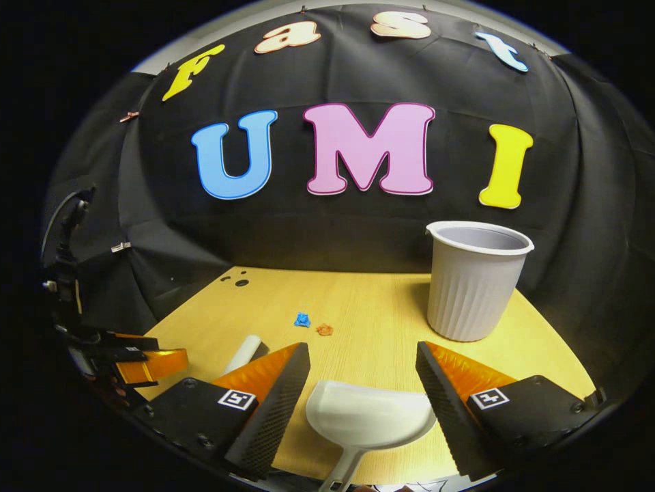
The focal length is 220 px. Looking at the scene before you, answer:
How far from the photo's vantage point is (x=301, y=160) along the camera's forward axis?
58.2 cm

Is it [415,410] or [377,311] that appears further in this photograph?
[377,311]

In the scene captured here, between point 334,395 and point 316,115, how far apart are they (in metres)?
0.728

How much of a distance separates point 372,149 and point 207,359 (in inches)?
28.20

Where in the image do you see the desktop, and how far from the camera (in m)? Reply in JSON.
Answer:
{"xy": [368, 307], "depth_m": 0.551}

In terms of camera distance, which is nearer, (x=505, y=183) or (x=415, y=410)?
(x=415, y=410)

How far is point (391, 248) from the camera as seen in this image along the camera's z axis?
65.5 centimetres

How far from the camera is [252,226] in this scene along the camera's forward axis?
709mm

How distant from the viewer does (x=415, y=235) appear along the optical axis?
2.023 feet

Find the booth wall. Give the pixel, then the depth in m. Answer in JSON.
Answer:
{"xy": [348, 232], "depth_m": 0.658}

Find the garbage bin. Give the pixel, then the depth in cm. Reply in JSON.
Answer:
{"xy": [474, 284], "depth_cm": 31.1}

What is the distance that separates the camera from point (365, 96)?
0.461 m

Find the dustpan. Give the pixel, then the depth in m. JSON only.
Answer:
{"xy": [368, 417], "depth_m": 0.236}

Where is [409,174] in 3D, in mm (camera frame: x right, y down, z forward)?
(215, -224, 536)

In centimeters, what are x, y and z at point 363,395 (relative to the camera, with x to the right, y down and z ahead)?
(4.7, 28.4, 28.2)

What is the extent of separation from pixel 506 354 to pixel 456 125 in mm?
668

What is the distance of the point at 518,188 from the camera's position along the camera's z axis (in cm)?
46.2

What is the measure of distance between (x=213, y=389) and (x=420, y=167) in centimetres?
62.9

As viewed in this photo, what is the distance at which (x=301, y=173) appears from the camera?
0.596m

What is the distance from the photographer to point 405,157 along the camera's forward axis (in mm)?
517

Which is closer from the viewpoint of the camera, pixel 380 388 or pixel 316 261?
pixel 380 388
